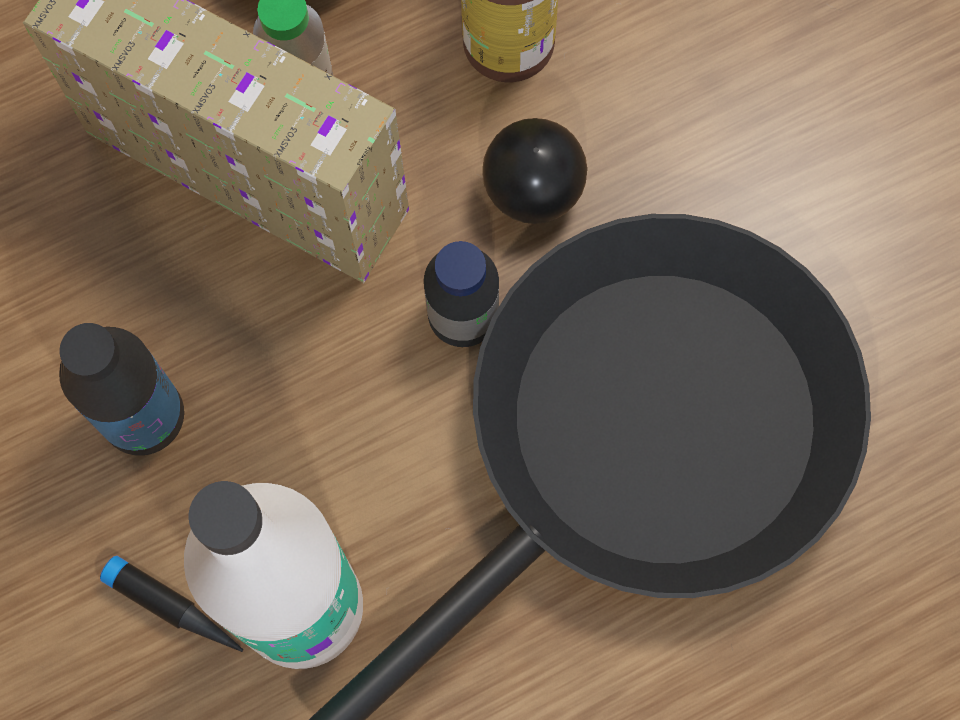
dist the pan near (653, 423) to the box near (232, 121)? 12.6in
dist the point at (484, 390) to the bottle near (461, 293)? 2.7in
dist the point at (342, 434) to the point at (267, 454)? 1.9in
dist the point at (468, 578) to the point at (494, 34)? 13.5in
